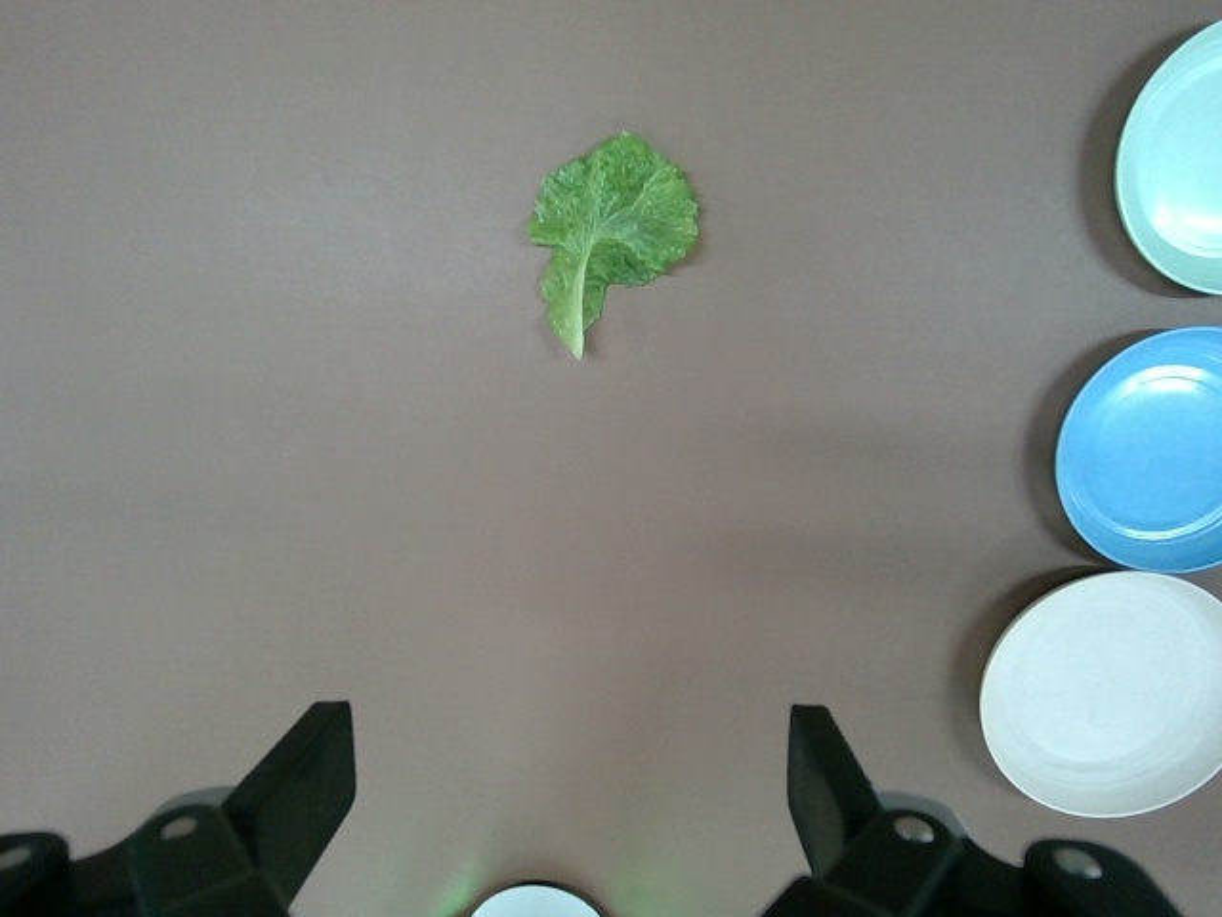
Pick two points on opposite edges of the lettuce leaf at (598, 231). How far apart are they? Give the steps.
Physical size ~ 13.8 cm
Edges: (541, 288), (669, 163)
Size in pixels = sqrt((669 - 541)**2 + (288 - 163)**2) = 179 px
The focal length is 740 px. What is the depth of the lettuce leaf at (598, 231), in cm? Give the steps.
Depth = focal length * physical size / size in pixels = 740 * 13.8 / 179 = 57.1 cm
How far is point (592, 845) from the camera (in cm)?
69.2
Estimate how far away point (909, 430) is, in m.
0.609
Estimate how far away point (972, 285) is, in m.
0.585
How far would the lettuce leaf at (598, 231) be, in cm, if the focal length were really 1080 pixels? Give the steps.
Depth = focal length * physical size / size in pixels = 1080 * 13.8 / 179 = 83.3 cm
